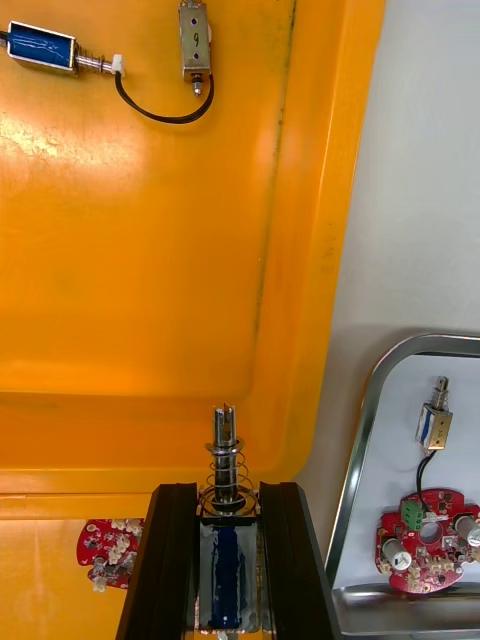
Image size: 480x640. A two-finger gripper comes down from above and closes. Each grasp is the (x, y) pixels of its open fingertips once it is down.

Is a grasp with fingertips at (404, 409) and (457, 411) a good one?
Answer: Yes

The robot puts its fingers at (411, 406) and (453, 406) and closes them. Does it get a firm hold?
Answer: Yes

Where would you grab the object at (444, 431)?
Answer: [[409, 408], [454, 408]]

